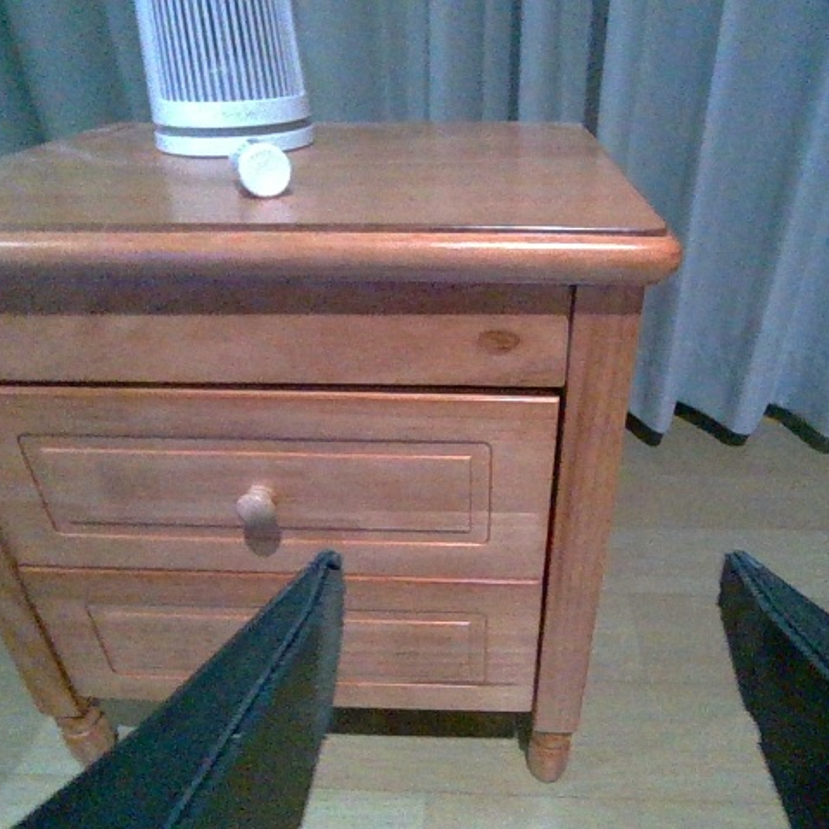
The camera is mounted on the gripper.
- How far apart are the fingertips and the small white disc near (x=261, y=168)?
- 415 millimeters.
